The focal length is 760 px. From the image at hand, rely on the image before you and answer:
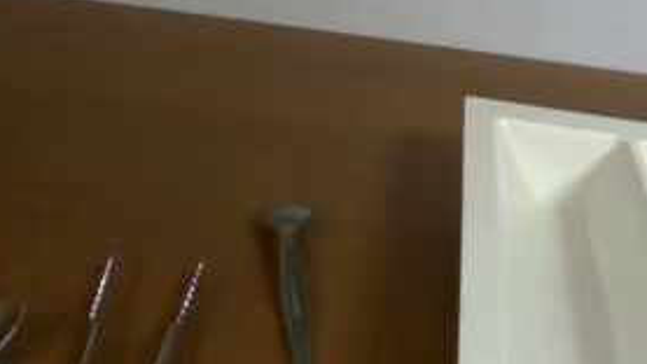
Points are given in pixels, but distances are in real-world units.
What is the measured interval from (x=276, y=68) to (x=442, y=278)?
9.52 inches

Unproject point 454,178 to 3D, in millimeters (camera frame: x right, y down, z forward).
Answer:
(78, -2, 444)

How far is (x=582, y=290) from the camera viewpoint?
1.212 feet

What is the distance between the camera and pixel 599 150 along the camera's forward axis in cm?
40.6

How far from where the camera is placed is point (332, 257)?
0.378 metres

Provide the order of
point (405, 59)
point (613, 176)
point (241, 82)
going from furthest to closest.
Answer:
point (405, 59), point (241, 82), point (613, 176)

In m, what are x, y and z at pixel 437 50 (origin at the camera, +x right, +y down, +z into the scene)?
(0.093, -0.107, 0.603)

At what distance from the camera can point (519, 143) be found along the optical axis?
1.349 feet

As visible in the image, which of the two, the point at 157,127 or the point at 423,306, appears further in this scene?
the point at 157,127

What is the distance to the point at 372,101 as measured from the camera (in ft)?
1.705

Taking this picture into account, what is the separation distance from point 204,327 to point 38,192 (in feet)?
0.442

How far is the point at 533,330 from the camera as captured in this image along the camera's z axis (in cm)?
34.5

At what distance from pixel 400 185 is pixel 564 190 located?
93mm

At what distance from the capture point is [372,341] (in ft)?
1.092

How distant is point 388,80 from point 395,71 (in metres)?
0.020

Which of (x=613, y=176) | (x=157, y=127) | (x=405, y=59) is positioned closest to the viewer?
(x=613, y=176)

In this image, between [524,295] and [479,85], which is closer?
[524,295]

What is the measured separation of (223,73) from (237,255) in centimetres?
19.9

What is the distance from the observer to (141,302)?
0.345 meters

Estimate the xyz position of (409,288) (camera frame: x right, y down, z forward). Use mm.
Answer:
(42, 50, 363)

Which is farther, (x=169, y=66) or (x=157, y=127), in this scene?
(x=169, y=66)

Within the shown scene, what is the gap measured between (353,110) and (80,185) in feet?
0.591

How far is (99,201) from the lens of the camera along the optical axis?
0.406 meters
